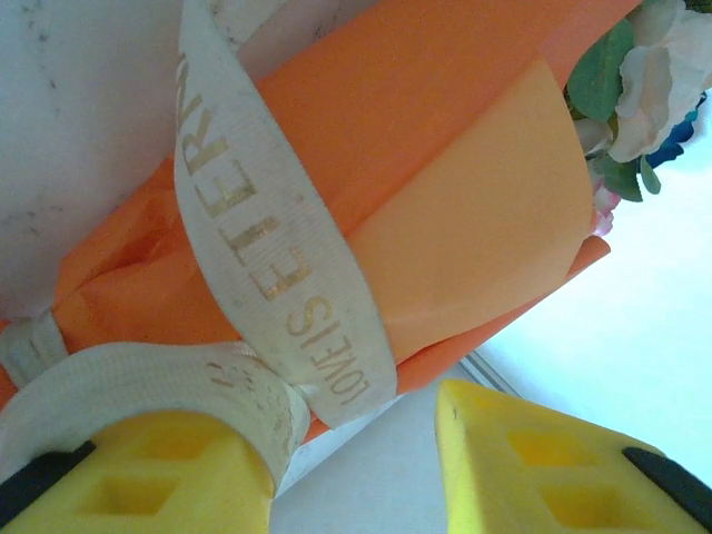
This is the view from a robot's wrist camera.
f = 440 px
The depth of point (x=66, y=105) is 9.3 centimetres.
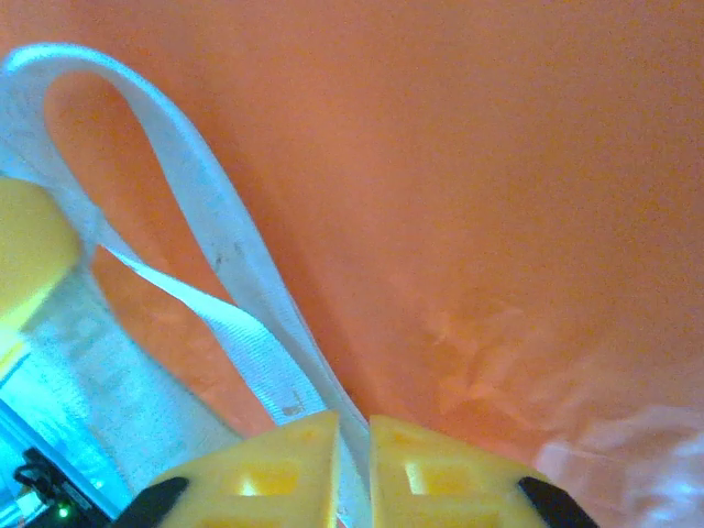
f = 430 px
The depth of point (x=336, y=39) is 9.0 centimetres.
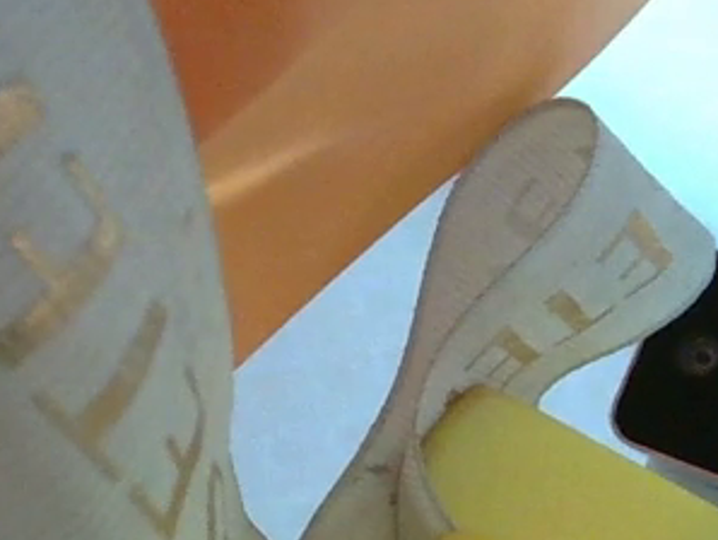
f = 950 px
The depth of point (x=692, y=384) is 18.2 centimetres.
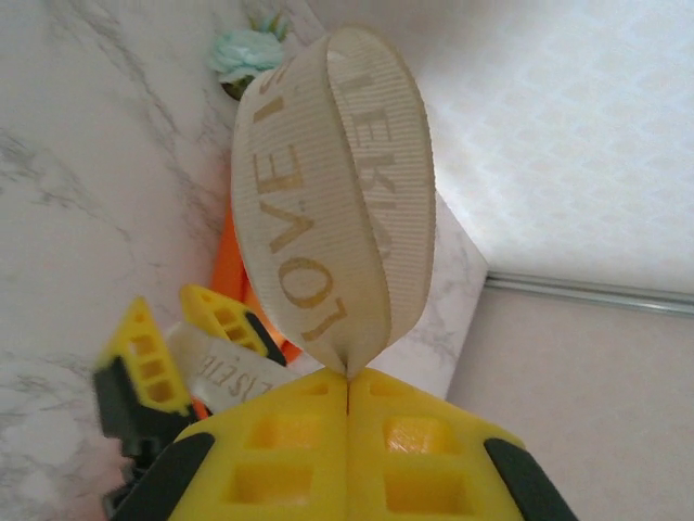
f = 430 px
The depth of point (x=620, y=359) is 76.7 centimetres.
